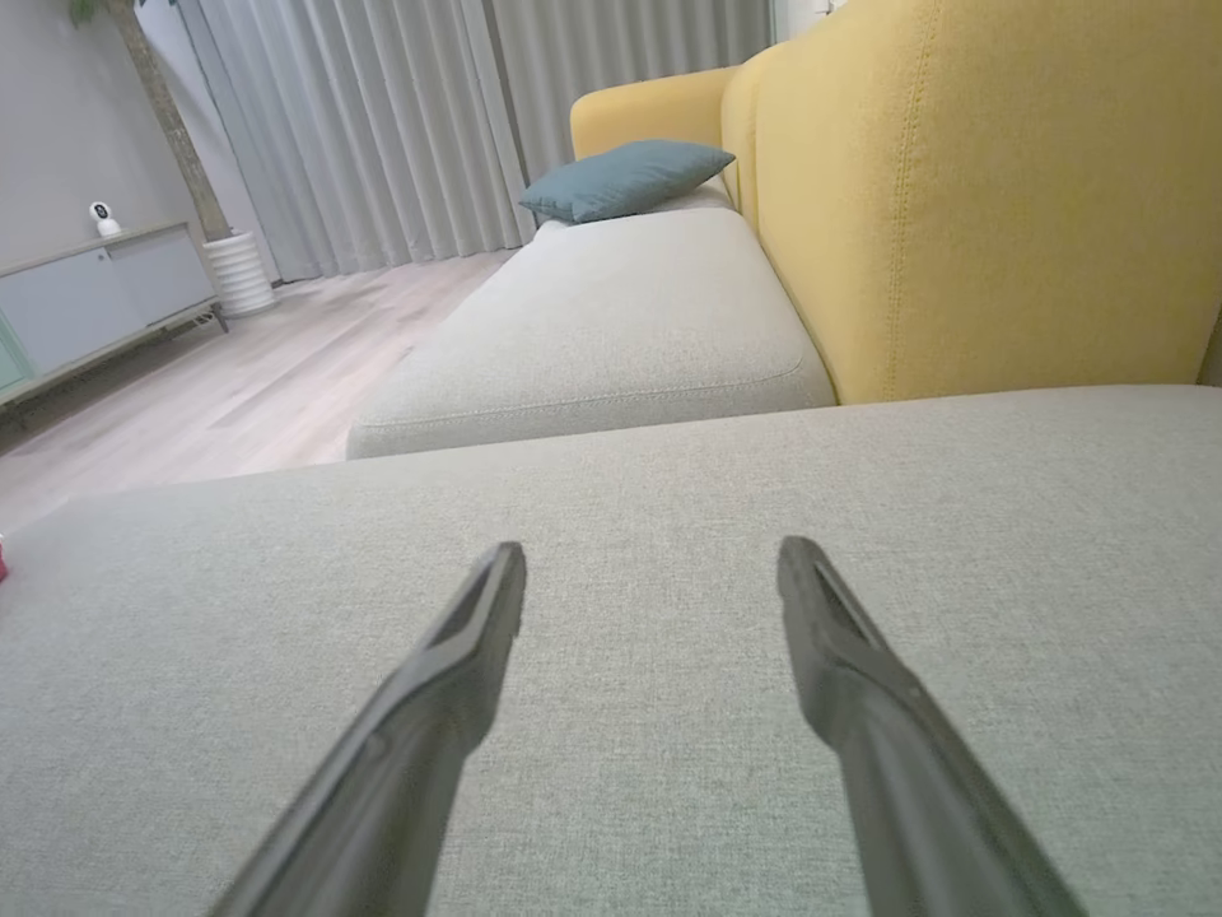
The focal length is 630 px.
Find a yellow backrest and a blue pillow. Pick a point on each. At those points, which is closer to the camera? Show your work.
Yellow backrest: pixel (994, 180), depth ≈ 47.8 cm
Blue pillow: pixel (644, 173), depth ≈ 162.1 cm
Comparison: 47.8 < 162.1
Closer: yellow backrest
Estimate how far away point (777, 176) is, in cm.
109.5
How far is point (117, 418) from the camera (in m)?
2.012
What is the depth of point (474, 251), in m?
3.716
